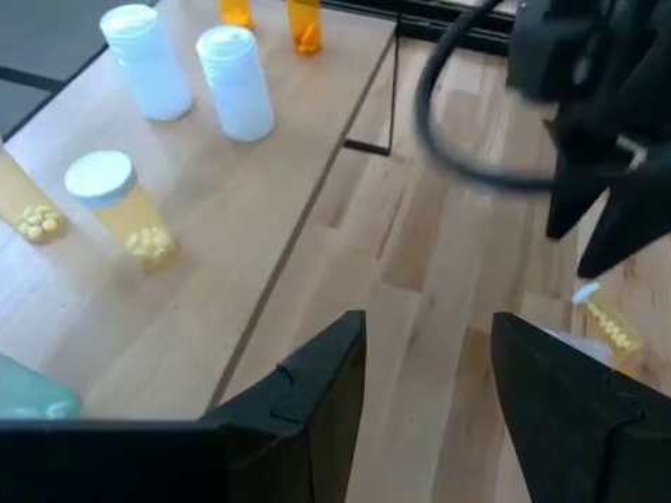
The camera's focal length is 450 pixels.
If the camera were centred on the round cap at (102, 179) and should pan to centre the orange bottle at (311, 42), which pan direction would be an error, right or left?
left
If the white bottle at (133, 30) were nudged slightly to the left from the camera's view, would the white bottle at (133, 30) and the orange bottle at (311, 42) end up closer together or further apart?
further apart
If the only one of the round cap at (102, 179) and the orange bottle at (311, 42) left unmoved is the one nearest the lens, is the round cap at (102, 179) left unmoved?
yes
If a radar at the camera scanned the scene, which of the round cap at (102, 179) or the orange bottle at (311, 42) would give the longer echo delay?
the orange bottle
